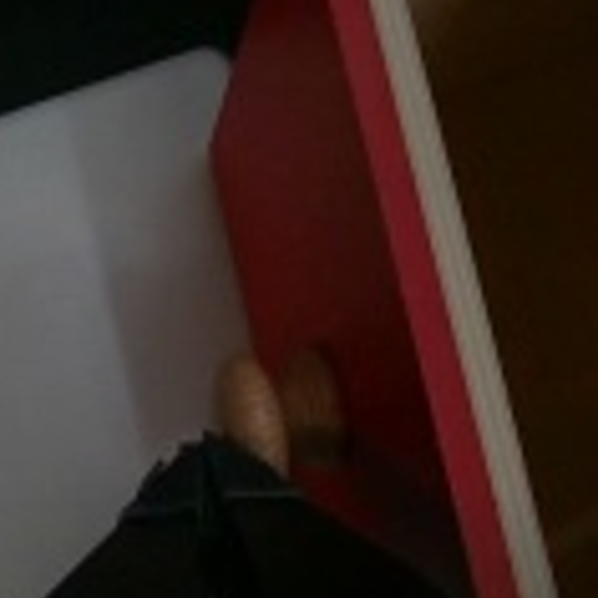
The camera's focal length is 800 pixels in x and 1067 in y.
39 cm — is the drawer at <559, 296> closer than that to the camera? Answer yes or no.
Answer: yes
Of the point at <321, 585> and the point at <195, 83>, which is a longer way from the camera?
Answer: the point at <195, 83>
Kindly provide the distance between the drawer at <559, 296> and the point at <478, 169>.
Answer: 3.3 cm
